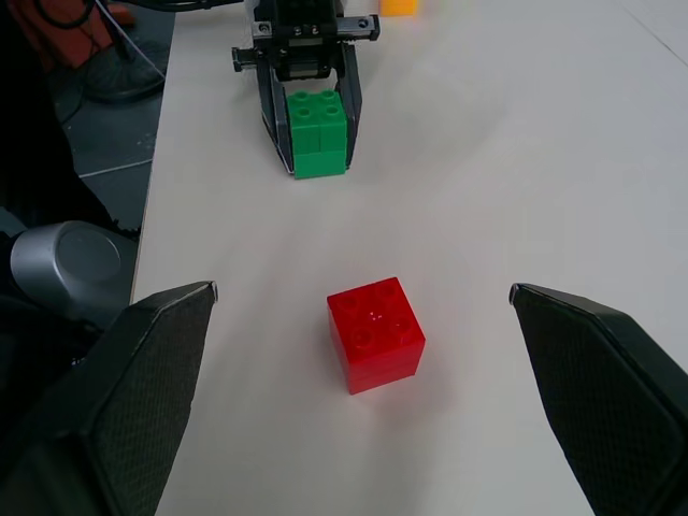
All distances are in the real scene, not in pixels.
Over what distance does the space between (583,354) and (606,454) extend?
1.6cm

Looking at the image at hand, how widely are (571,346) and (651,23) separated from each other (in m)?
0.42

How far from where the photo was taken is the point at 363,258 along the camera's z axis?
0.22 m

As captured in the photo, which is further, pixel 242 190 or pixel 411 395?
pixel 242 190

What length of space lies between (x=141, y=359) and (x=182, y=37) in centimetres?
37.8

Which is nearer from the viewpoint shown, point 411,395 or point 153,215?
point 411,395

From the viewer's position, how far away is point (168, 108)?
307mm

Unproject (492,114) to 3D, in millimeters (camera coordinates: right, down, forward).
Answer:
(104, -97, 284)

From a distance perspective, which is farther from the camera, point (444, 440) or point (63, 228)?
point (63, 228)

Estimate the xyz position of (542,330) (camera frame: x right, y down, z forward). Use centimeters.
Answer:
(4.2, 1.5, 8.8)

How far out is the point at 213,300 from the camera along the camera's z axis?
0.332 ft

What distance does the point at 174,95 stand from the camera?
0.32 meters

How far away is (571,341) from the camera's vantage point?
0.252 feet

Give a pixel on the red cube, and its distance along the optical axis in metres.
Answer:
(374, 333), 0.155 metres

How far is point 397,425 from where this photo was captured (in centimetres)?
17.4

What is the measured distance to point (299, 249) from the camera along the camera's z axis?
0.23 metres

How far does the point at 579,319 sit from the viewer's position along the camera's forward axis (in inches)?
2.92

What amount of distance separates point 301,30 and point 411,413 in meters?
0.21
